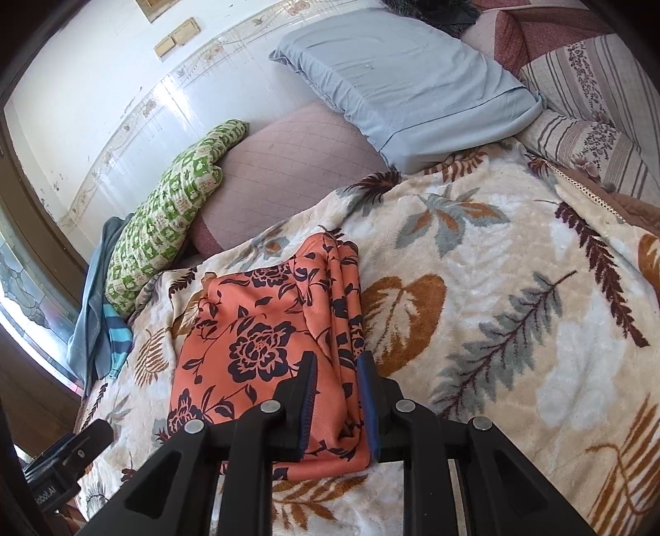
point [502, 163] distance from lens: 33 cm
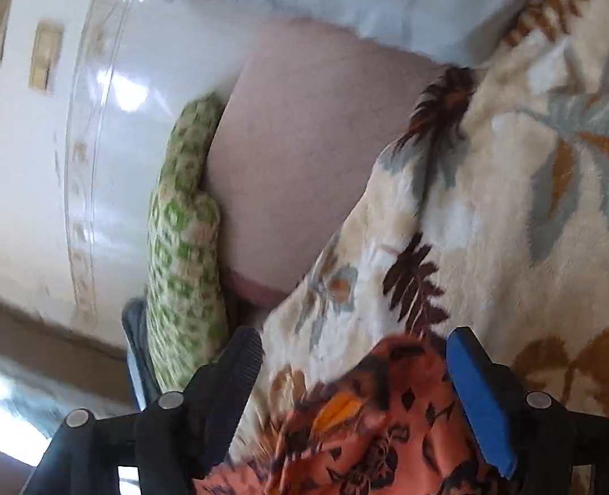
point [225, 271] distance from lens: 58 cm
